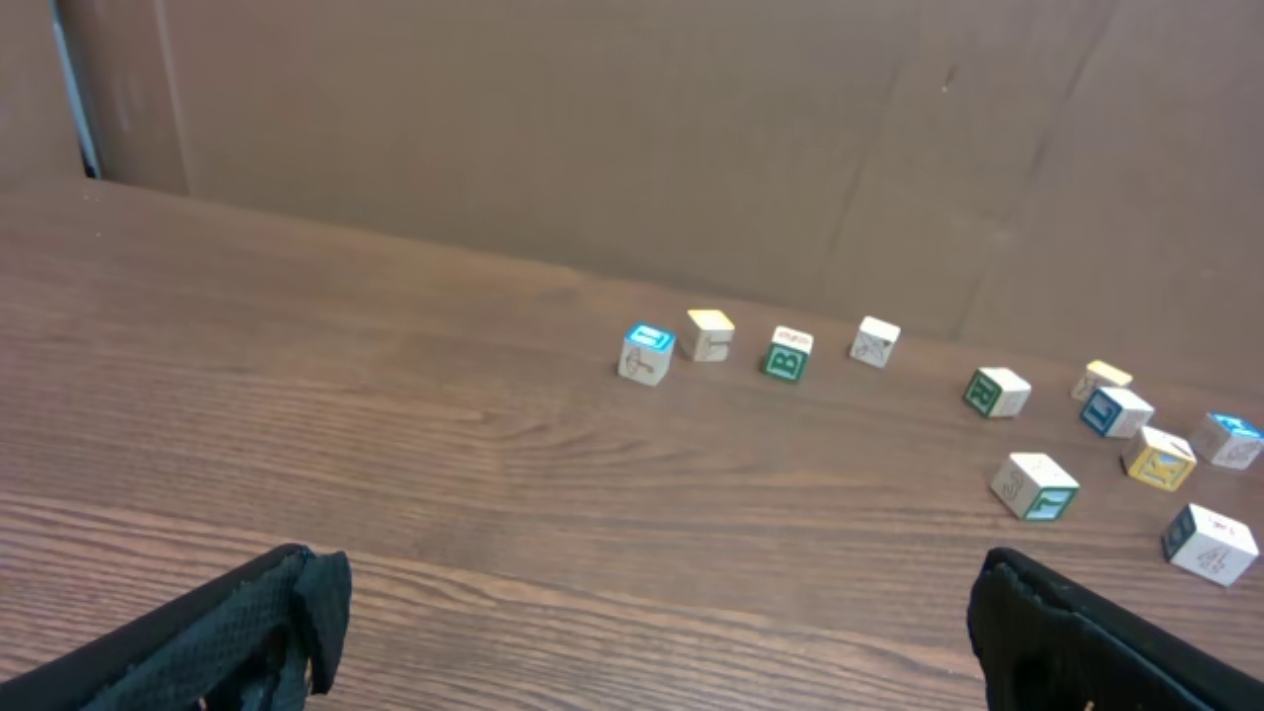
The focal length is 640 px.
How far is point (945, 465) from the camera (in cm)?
44.1
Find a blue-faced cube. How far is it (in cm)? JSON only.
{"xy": [1033, 484], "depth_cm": 39.3}
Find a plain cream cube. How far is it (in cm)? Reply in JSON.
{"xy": [879, 334], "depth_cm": 54.2}
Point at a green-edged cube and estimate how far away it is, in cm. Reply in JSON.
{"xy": [792, 342], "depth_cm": 49.6}
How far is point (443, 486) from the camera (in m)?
0.342
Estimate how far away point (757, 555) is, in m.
0.338
